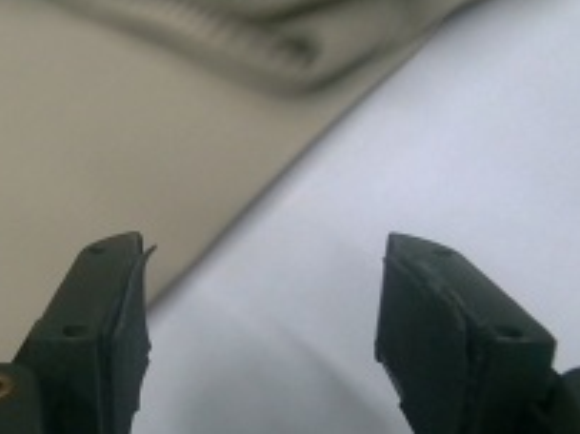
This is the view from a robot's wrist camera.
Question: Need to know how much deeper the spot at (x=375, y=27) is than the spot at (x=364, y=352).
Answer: 5.4 cm

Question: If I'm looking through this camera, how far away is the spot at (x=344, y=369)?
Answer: 11.9 cm

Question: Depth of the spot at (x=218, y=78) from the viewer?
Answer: 16.7 cm

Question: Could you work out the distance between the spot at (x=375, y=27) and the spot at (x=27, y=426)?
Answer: 14.6 cm

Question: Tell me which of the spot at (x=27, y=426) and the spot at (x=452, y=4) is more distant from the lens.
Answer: the spot at (x=452, y=4)

